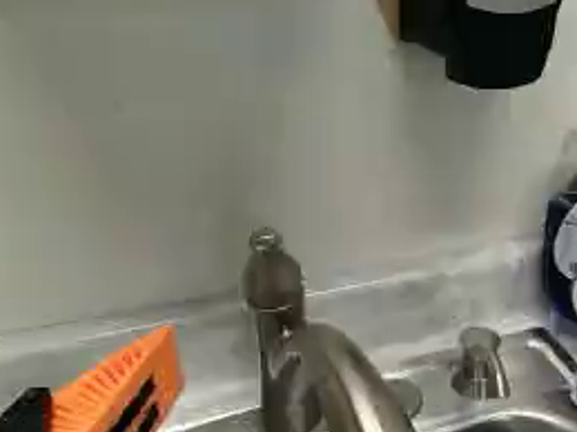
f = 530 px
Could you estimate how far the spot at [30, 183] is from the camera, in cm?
48.6 centimetres
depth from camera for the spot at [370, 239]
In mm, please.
571 millimetres
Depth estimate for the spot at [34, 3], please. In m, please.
0.424 metres
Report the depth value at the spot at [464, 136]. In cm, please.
53.0 centimetres
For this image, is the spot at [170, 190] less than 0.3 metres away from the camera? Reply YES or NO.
NO
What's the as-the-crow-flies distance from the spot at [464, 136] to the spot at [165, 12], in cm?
30.0 centimetres
